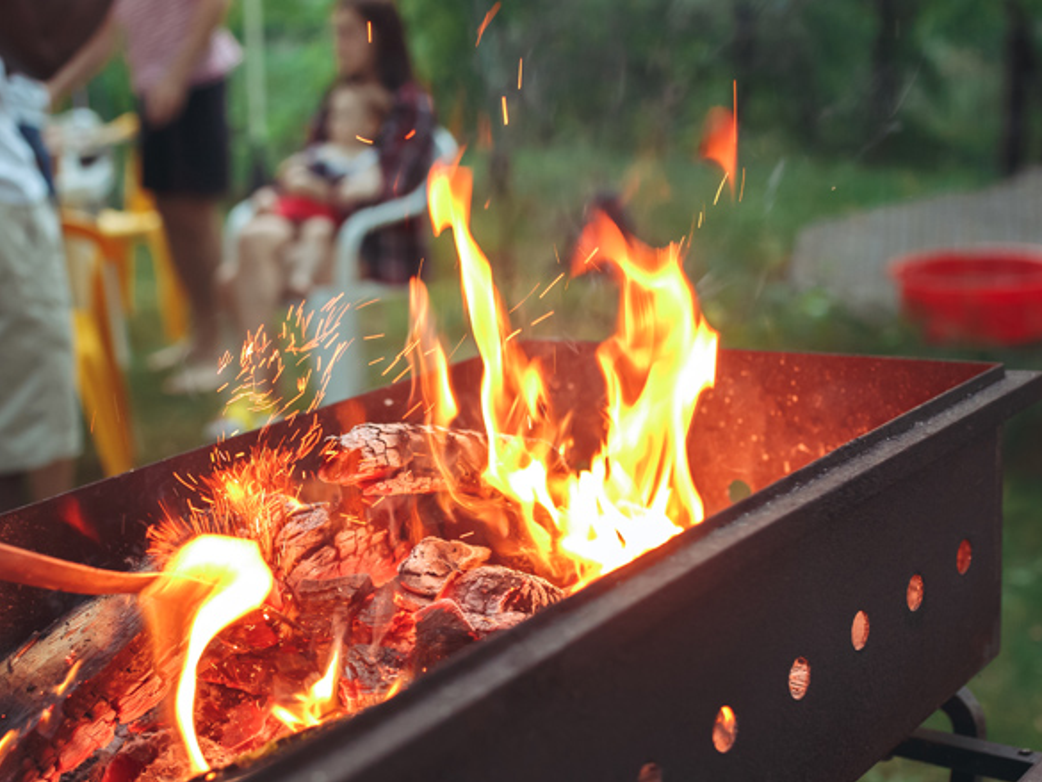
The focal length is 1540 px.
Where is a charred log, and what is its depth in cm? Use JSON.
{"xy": [407, 460], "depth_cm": 84.6}
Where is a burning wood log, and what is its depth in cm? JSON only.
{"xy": [13, 725], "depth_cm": 72.6}
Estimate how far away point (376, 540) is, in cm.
84.2
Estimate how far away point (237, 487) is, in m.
0.832
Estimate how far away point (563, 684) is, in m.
0.597
